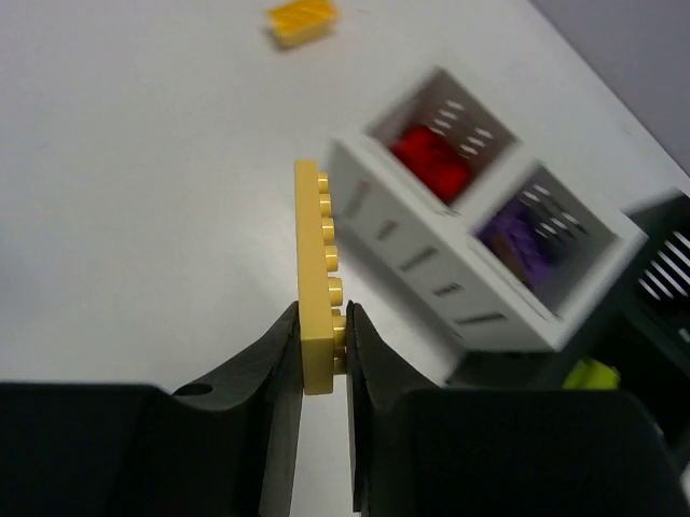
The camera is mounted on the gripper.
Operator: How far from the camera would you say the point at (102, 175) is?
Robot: 36.8cm
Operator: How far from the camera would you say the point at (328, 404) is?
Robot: 35.5cm
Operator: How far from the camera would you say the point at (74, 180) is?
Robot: 36.4cm
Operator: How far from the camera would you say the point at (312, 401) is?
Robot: 35.4cm
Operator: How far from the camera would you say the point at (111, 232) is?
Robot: 36.0cm
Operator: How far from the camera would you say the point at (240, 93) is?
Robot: 39.9cm
